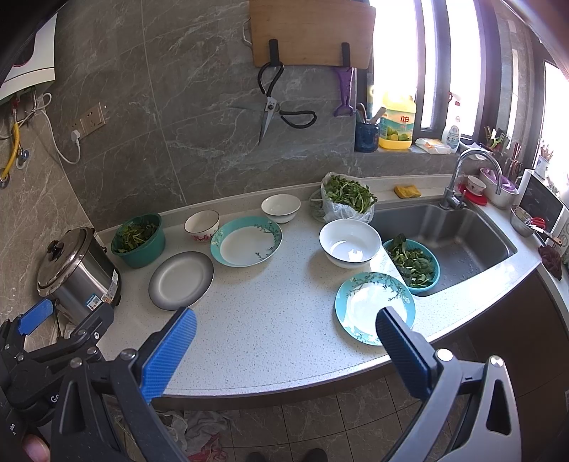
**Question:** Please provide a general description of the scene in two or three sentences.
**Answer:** The photo shows a kitchen with a pale, curved counter holding several bowls and plates, some leafy greens and a metallic cylindrical appliance. A sink with a curved faucet is set into the counter on the right, near bright windows, and scissors and a wooden board hang on the grey marbled wall. Two black robotic arms with blue parts extend into view from the lower part of the image.

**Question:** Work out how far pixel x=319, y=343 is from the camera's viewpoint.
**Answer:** Pixel x=319, y=343 sits about 39.3cm away.

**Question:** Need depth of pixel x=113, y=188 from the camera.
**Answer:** Approximately 56.8cm.

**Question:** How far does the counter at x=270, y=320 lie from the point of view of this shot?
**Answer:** The camera is 44.1cm from the counter at x=270, y=320.

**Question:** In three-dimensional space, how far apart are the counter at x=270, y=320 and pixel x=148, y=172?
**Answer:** The distance is about 57.4cm.

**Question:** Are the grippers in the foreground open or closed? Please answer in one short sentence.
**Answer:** The grippers appear to be open.

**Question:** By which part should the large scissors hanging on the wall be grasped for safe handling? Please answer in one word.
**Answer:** Handles

